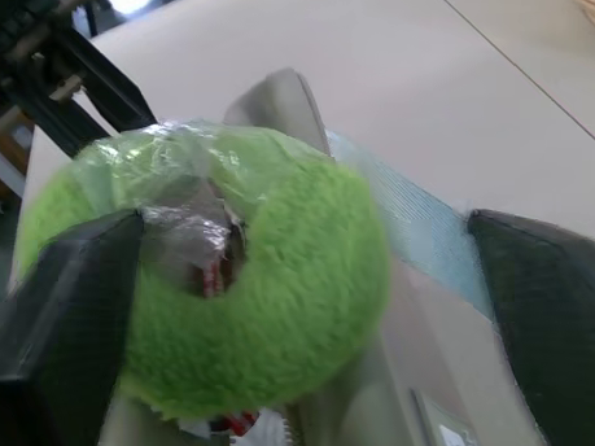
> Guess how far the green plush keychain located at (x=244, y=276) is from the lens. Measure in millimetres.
approx. 96 mm
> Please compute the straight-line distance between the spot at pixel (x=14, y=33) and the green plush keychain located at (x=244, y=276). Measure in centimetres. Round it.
approx. 13 cm
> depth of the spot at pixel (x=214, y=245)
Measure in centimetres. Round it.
approx. 10 cm
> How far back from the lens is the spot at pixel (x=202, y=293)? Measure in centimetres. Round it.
approx. 10 cm
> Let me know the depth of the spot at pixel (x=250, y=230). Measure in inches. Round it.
approx. 4 in
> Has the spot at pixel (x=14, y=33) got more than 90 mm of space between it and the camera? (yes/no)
yes
